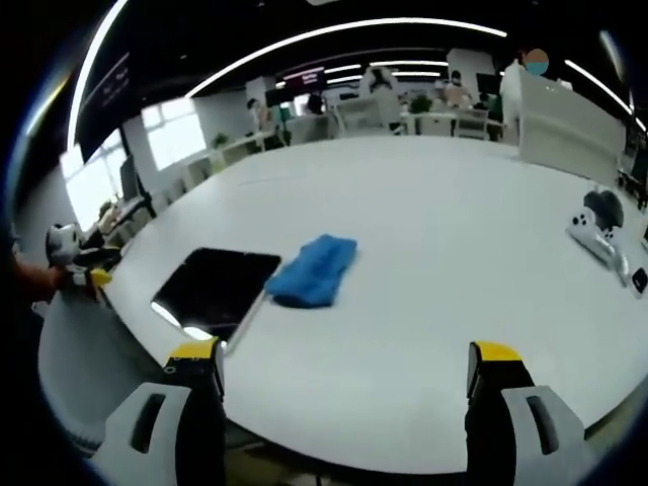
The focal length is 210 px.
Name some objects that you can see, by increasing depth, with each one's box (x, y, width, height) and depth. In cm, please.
1. blue cloth: [265, 234, 92, 74], 23.3 cm
2. black tablet: [152, 248, 128, 92], 26.4 cm
3. office chair: [333, 97, 57, 41], 159.9 cm
4. office chair: [455, 109, 33, 31], 207.6 cm
5. office chair: [286, 114, 43, 32], 208.2 cm
6. office chair: [418, 116, 34, 21], 229.6 cm
7. green potted plant: [409, 94, 23, 41], 246.3 cm
8. green potted plant: [212, 133, 17, 16], 359.9 cm
9. office chair: [164, 178, 24, 28], 377.4 cm
10. office chair: [182, 157, 32, 33], 378.3 cm

